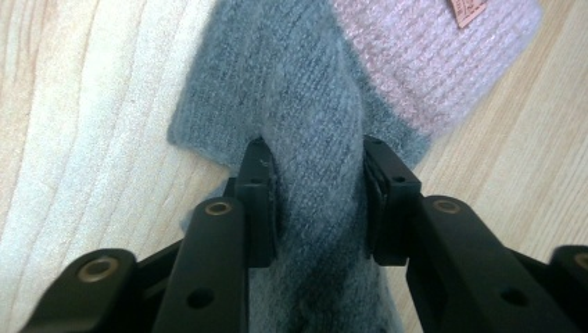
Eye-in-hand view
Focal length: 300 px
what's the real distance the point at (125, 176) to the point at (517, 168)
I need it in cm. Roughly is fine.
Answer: around 16 cm
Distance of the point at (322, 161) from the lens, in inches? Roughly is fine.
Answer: around 3 in
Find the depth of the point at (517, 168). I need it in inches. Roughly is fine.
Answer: around 5 in
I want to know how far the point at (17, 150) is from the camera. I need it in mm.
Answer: around 107 mm
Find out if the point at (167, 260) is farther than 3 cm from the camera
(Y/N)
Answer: Y
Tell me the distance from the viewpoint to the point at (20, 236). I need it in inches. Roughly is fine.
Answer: around 4 in
